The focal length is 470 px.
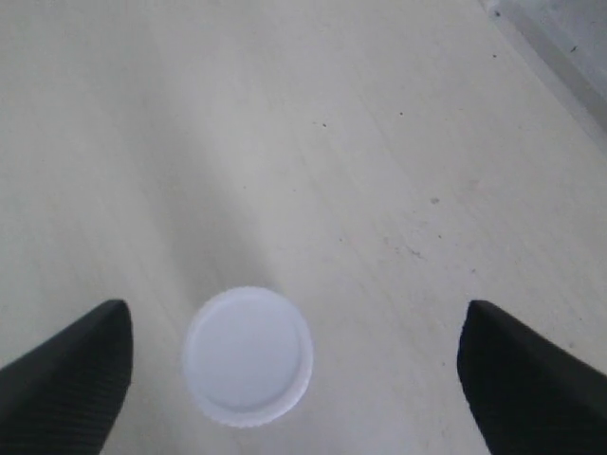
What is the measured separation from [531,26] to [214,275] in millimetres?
212

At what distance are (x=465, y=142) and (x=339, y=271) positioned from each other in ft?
0.306

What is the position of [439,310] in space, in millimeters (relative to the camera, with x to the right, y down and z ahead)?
(59, 44, 203)

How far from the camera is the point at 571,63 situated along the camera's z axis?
0.800 feet

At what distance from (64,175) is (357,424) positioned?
6.81 inches

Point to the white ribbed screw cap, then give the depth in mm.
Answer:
(248, 354), 125 mm

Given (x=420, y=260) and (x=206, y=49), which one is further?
(x=206, y=49)

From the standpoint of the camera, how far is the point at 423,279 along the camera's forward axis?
208 mm

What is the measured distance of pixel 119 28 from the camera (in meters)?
0.259

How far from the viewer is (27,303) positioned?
0.201 m

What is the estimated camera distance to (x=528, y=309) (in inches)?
8.04

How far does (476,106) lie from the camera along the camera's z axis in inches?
9.57

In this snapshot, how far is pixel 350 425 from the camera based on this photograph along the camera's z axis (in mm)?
186

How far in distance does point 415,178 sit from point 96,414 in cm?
17.1

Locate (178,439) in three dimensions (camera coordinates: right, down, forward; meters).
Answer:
(-0.048, 0.090, 0.183)

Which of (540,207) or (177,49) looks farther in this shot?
(177,49)

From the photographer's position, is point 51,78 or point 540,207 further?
point 51,78

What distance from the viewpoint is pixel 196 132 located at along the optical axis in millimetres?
235
